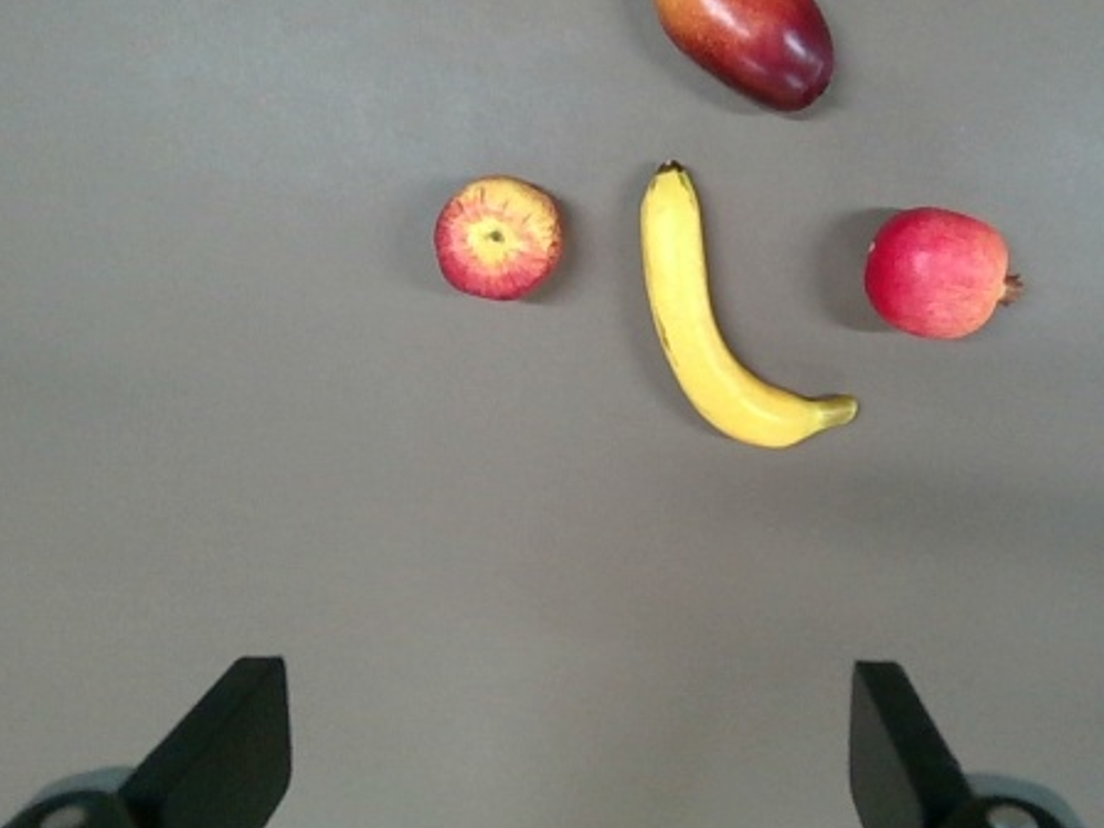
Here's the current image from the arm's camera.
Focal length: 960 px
> The location of the banana at (738, 402): how do I move the apple at (499, 230) there, using the camera's left/right, up/down and forward/back? Measure in inches. Use signs: + is right and down and forward. Answer in JSON.
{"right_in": 5.4, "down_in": 3.8, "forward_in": 1.6}
> Is the apple narrower than 6 inches or not? Answer in JSON.
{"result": true}
